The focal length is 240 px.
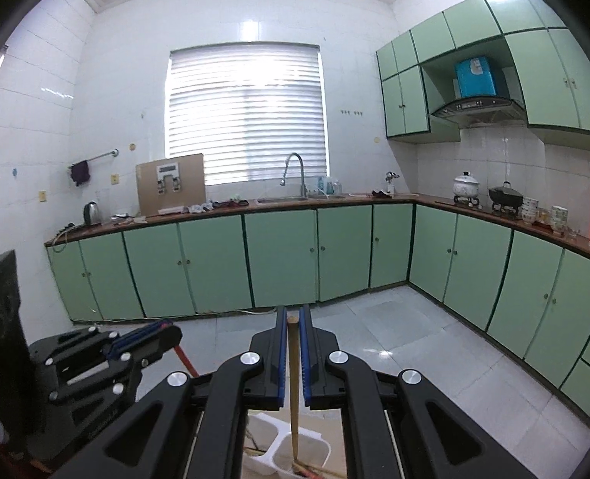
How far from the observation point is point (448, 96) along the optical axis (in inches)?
59.64

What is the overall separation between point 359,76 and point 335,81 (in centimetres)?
29.8

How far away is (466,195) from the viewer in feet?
4.641

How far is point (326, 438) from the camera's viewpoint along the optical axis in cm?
33.6

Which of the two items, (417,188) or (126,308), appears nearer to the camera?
(126,308)

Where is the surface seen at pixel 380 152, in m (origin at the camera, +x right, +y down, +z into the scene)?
(0.862, -0.895, 2.179)

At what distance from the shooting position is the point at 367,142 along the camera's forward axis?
2.125 meters

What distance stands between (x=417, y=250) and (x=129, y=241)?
2.217 meters

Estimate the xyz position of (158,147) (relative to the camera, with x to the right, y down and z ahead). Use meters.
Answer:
(-1.167, -0.805, 1.678)

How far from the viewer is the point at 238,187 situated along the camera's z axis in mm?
1954

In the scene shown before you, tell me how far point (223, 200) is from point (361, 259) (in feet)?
4.082

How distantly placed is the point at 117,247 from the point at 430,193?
113.20 inches

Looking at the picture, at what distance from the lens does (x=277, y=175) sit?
6.603 ft

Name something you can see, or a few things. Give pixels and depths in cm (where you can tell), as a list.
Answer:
- plain wooden chopstick (293, 393)
- grey kettle (91, 213): 143.3 cm

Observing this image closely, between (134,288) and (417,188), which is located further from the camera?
(417,188)

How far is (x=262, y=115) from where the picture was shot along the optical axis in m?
1.856

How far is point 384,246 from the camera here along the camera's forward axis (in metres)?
1.807
